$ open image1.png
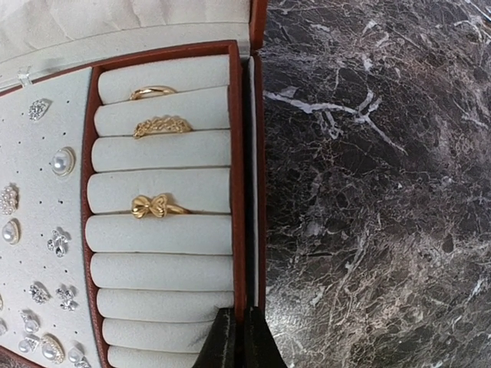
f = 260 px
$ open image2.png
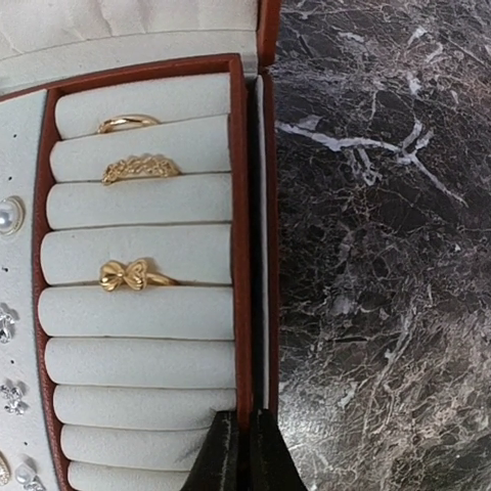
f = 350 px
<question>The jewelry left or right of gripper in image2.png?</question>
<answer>left</answer>
